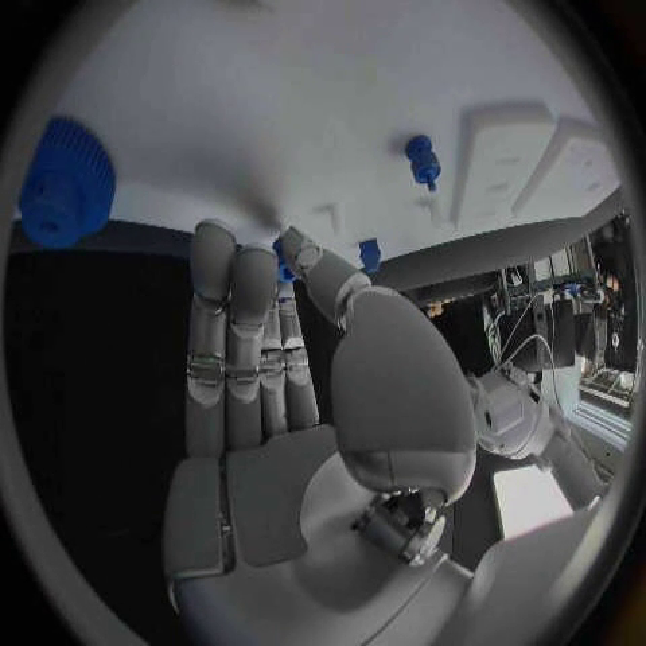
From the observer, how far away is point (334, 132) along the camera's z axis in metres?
0.061

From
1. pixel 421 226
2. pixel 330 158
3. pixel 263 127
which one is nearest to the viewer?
pixel 263 127

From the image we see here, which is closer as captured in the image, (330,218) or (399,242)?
(330,218)

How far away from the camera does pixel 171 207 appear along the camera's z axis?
0.247 ft

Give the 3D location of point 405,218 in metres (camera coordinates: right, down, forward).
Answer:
(0.075, -0.071, 0.134)

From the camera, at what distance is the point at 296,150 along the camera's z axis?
0.221 feet

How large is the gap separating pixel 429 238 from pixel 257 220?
0.182m

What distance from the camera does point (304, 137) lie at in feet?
0.203

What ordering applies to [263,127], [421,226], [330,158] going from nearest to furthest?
[263,127] < [330,158] < [421,226]

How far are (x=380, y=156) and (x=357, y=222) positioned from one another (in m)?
0.062

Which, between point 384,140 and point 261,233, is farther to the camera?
point 261,233

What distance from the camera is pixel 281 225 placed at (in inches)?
4.92

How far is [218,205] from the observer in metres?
0.088

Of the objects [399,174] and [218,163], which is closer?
[218,163]

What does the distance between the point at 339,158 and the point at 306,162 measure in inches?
0.65

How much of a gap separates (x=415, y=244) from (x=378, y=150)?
0.146 m

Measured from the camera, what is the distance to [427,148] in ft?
0.199

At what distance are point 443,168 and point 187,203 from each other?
0.149 m

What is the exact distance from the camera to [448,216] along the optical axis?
0.127 metres

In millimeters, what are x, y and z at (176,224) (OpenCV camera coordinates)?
(-90, -51, 90)

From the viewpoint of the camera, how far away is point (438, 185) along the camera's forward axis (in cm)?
9.1

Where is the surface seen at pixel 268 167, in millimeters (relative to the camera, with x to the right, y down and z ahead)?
(-24, -60, 74)
